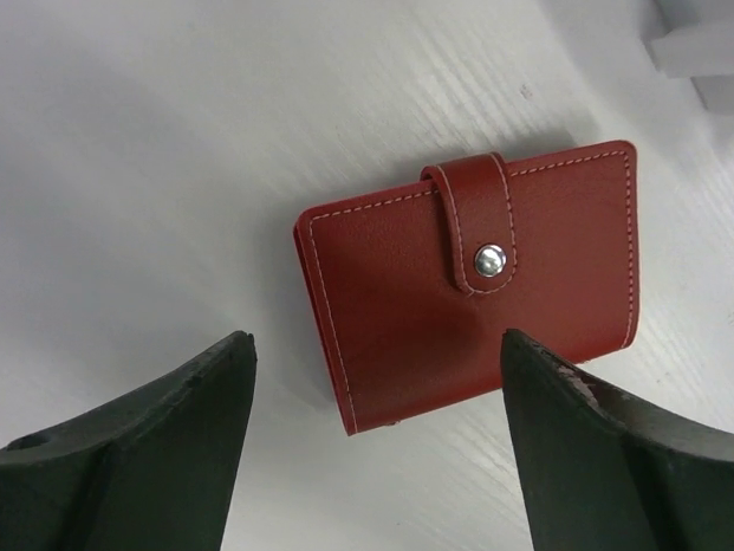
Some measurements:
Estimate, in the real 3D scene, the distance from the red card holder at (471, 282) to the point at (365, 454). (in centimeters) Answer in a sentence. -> That's roughly 8.1 centimeters.
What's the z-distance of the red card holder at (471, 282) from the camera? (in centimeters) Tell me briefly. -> 14.9 centimeters or so.
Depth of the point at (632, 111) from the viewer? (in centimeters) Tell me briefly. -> 16.9 centimeters from the camera.
